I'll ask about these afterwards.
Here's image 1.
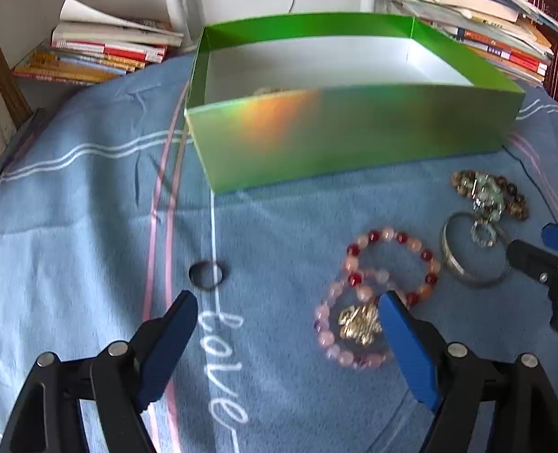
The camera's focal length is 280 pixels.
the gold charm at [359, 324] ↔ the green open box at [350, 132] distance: 116 mm
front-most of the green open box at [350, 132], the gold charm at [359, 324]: The gold charm
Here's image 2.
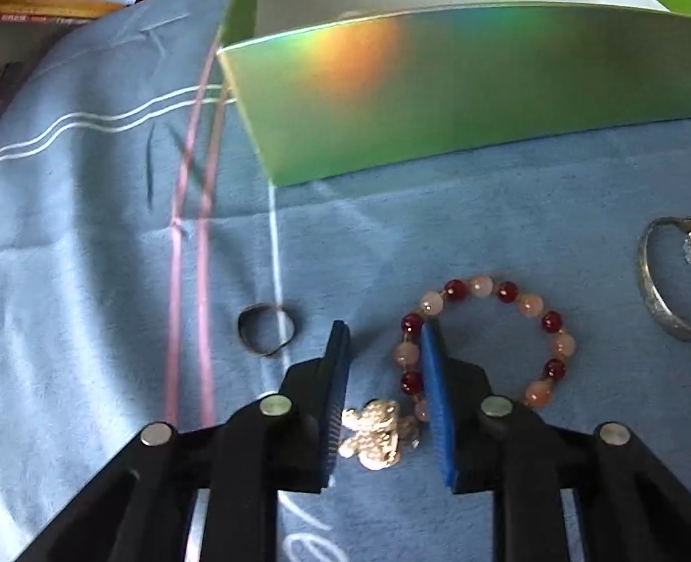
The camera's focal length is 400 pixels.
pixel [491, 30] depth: 104 mm
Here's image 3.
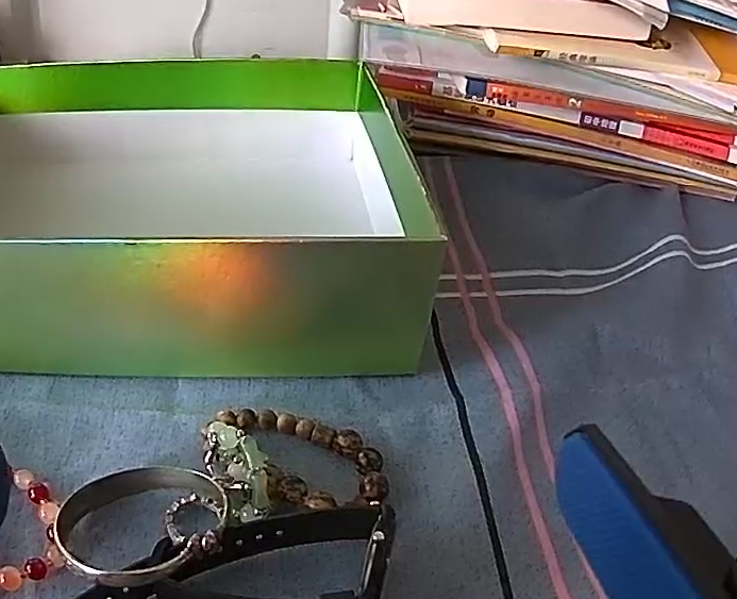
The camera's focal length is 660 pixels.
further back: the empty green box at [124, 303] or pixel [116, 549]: The empty green box at [124, 303]
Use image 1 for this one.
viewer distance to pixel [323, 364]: 129 mm
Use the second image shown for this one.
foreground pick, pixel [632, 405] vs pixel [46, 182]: Pixel [632, 405]
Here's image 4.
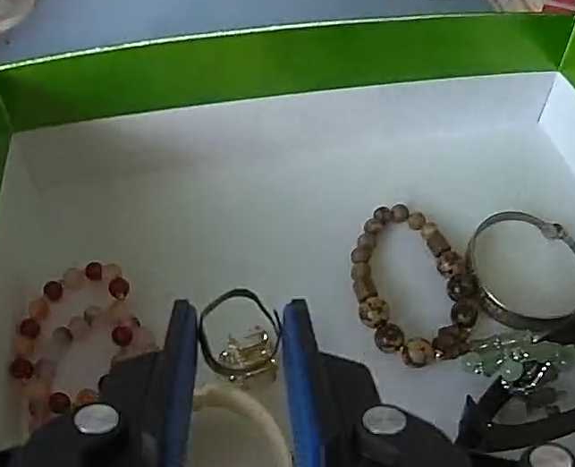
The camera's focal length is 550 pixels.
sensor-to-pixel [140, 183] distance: 242 mm
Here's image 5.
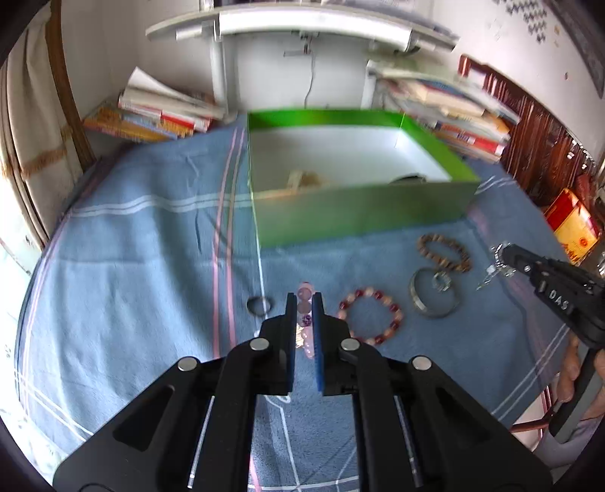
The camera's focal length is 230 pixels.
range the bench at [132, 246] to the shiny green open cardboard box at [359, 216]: 268 mm
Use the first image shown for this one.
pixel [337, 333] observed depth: 138 mm
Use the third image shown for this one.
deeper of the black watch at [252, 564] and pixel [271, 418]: Pixel [271, 418]
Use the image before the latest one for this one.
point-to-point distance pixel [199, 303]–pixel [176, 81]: 89 mm
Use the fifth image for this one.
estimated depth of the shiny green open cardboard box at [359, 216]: 226 mm
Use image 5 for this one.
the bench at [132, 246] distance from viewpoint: 232 mm
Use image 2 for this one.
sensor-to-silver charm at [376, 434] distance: 114 mm
